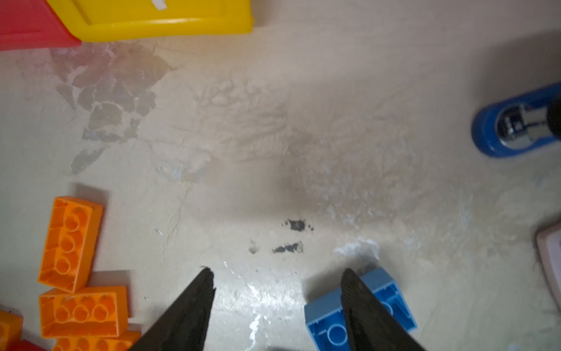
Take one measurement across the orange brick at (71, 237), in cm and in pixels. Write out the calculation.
Actual span ≈ 6.7 cm
Endpoints: (61, 288), (79, 199)
Span in pixels = √((79 - 61)² + (288 - 199)²) = 91 px
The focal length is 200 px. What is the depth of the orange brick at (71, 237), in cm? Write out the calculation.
Distance from the camera = focal length · actual span / span in pixels = 200 · 6.7 / 91 = 14.7 cm
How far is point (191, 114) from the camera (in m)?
0.158
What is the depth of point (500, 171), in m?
0.143
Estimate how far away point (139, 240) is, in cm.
16.1
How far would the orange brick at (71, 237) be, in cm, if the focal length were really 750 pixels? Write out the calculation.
Distance from the camera = focal length · actual span / span in pixels = 750 · 6.7 / 91 = 55.2 cm
